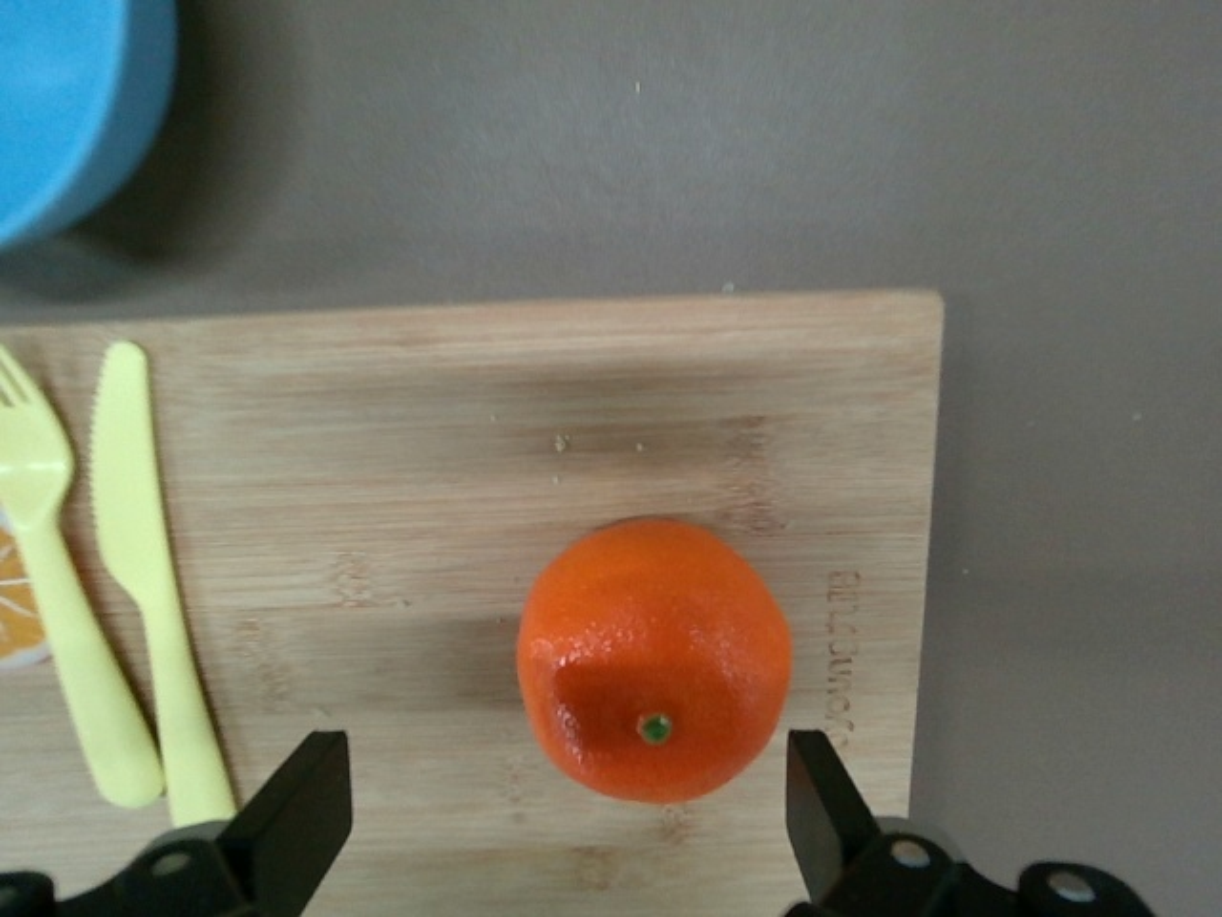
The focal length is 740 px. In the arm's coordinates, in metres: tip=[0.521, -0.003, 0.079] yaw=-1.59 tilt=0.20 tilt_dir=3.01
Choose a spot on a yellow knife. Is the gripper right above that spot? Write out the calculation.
Yellow knife: at (128, 516)
Going straight down, the gripper lands at: (575, 707)
Gap right in the image: about -0.138 m
Gap up in the image: about 0.033 m
Image right, in the arm's axes = (cos(yaw), sin(yaw)) = (cos(-1.59), sin(-1.59)) = (-0.019, -1.000)
Image up, in the arm's axes = (-sin(yaw), cos(yaw)) = (1.000, -0.019)
Move = gap right * image right + gap up * image up = -0.138 * (-0.019, -1.000) + 0.033 * (1.000, -0.019) = (0.036, 0.137) m
New position = tip + move = (0.521, -0.003) + (0.036, 0.137) = (0.557, 0.134) m
Distance to move = sqrt(0.036^2 + 0.137^2) = 0.142 m
Lined up (within 0.02 m)? 0.142 >= 0.02, so no
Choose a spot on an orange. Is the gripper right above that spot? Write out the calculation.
Orange: at (655, 650)
Going straight down, the gripper lands at: (575, 707)
Gap right in the image: about 0.020 m
Gap up in the image: about 0.014 m
Image right, in the arm's axes = (cos(yaw), sin(yaw)) = (cos(-1.59), sin(-1.59)) = (-0.019, -1.000)
Image up, in the arm's axes = (-sin(yaw), cos(yaw)) = (1.000, -0.019)
Move = gap right * image right + gap up * image up = 0.020 * (-0.019, -1.000) + 0.014 * (1.000, -0.019) = (0.014, -0.020) m
New position = tip + move = (0.521, -0.003) + (0.014, -0.020) = (0.535, -0.023) m
Distance to move = sqrt(0.014^2 + (-0.020)^2) = 0.024 m
Lined up (within 0.02 m)? 0.024 >= 0.02, so no
